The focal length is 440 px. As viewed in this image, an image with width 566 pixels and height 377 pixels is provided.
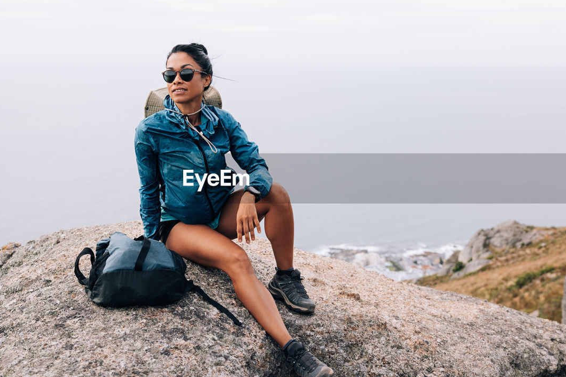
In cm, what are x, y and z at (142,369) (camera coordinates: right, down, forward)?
(-122, 156, 383)

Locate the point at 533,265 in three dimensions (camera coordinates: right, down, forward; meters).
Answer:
(16.97, 5.18, 30.72)

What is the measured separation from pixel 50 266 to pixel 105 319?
205cm

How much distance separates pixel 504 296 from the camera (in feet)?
82.3

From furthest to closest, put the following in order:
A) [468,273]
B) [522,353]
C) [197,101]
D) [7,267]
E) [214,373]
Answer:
1. [468,273]
2. [7,267]
3. [522,353]
4. [197,101]
5. [214,373]

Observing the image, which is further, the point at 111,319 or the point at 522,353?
the point at 522,353

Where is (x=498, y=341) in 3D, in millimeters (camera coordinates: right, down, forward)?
(2896, 2058, 6116)

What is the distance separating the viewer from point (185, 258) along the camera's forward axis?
5328 mm

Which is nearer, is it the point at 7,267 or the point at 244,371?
the point at 244,371

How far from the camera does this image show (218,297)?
4970 millimetres

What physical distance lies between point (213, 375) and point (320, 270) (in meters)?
3.76

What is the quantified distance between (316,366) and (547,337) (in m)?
4.30

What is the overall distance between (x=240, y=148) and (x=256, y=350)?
216 cm

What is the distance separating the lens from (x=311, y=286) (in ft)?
21.1

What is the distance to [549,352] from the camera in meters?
6.31

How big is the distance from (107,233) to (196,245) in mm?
3261

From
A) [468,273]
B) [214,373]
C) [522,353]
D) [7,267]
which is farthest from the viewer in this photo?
[468,273]

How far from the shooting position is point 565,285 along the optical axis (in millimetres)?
13373

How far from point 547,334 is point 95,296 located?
640 cm

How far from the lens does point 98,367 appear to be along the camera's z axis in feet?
12.4

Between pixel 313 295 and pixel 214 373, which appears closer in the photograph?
pixel 214 373

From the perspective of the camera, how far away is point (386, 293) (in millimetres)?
7057

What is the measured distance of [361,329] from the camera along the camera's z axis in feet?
17.8
